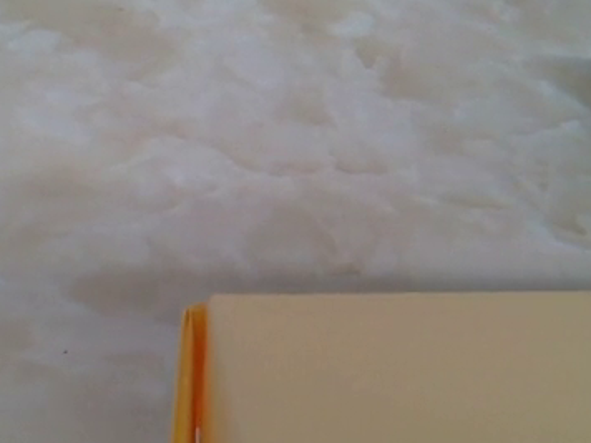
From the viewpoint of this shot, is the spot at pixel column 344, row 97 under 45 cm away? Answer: Yes.
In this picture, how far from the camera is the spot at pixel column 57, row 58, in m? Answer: 0.236
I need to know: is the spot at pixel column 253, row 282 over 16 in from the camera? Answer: No.
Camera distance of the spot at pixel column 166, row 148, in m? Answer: 0.218
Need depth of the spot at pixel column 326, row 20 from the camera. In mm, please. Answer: 291
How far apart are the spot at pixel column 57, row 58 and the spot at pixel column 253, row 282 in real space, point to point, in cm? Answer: 11.8
